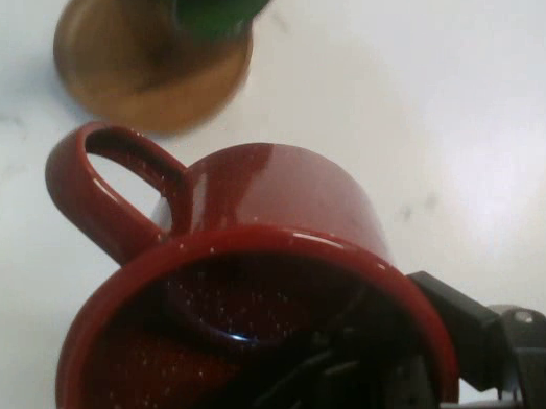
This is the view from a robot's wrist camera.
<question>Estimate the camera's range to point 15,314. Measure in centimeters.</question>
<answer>46</answer>
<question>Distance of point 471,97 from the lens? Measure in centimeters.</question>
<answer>48</answer>
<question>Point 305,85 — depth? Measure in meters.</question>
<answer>0.49</answer>
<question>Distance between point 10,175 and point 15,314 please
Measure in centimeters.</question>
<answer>10</answer>
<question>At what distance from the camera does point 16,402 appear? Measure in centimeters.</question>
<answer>45</answer>
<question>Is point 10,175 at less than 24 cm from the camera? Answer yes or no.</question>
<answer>no</answer>
